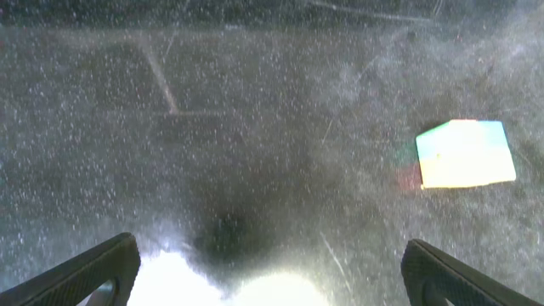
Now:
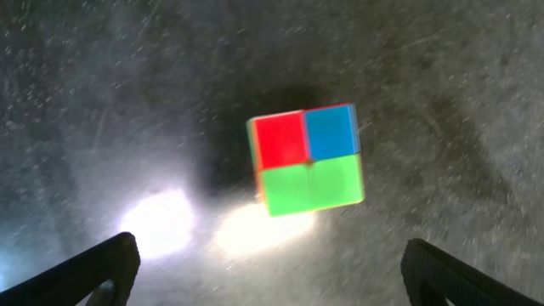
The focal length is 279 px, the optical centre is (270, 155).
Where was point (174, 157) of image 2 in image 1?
[372, 151]
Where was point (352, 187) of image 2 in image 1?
[508, 168]
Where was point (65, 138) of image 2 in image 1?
[307, 128]
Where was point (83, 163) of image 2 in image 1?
[316, 145]
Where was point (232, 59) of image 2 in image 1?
[406, 100]
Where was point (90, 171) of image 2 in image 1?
[320, 150]
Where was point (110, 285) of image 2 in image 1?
on the gripper
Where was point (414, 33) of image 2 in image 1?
[506, 103]
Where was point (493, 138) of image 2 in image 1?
out of view
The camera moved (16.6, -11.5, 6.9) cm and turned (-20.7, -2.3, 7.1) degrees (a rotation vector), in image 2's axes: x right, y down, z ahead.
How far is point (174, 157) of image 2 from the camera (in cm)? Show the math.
In image 1: (372, 151)
Lens distortion: small
Without the rotation = (372, 151) rotated by (20.7, 2.3, -7.1) degrees = (386, 29)
Parallax in x = 386 - 174 = 212 px
Pixels from centre = 386 - 270 = 116 px
Depth = (focal length * move right - pixels from centre * move ahead) / parallax = (279 * 16.6 - 116 * 6.9) / 212 = (4631.4 - 800.4) / 212 = 3831 / 212 = 18.1 cm
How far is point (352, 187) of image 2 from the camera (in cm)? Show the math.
In image 1: (508, 168)
Lens distortion: small
Without the rotation = (508, 168) rotated by (20.7, 2.3, -7.1) degrees = (540, 28)
Parallax in x = 540 - 352 = 188 px
Pixels from centre = 540 - 270 = 270 px
Depth = (focal length * move right - pixels from centre * move ahead) / parallax = (279 * 16.6 - 270 * 6.9) / 188 = (4631.4 - 1863) / 188 = 2768.4 / 188 = 14.7 cm
